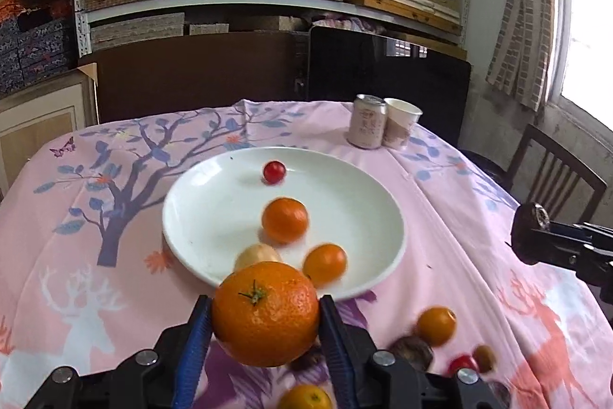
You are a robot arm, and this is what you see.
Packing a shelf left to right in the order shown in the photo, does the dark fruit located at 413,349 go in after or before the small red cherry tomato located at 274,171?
After.
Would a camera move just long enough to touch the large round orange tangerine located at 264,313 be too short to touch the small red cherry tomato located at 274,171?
Yes.
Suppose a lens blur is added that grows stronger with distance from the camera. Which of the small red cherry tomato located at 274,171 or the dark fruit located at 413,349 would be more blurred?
The small red cherry tomato.
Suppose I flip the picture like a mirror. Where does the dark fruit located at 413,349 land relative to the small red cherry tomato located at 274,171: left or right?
Left.
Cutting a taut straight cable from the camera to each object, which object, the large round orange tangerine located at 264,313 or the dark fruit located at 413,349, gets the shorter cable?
The large round orange tangerine.
